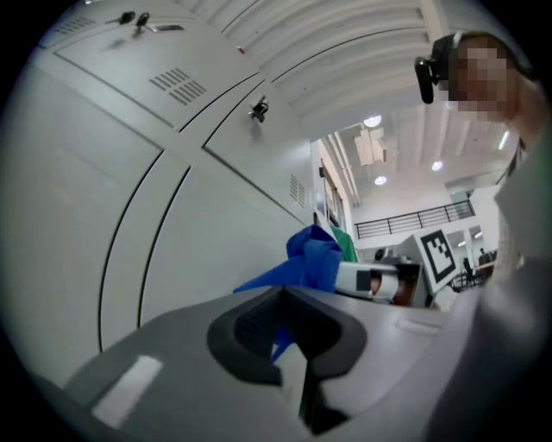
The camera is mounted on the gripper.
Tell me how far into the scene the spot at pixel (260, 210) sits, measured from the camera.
about 189 millimeters
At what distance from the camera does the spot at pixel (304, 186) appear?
about 333 millimeters
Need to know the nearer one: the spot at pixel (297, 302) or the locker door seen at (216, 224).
the spot at pixel (297, 302)
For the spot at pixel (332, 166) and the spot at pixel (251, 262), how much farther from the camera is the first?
about 3830 millimeters
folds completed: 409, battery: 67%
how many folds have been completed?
409 folds
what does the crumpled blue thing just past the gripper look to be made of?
Fabric
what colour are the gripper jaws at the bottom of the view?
Black
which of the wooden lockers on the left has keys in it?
They're not wooden, they look like painted metal.
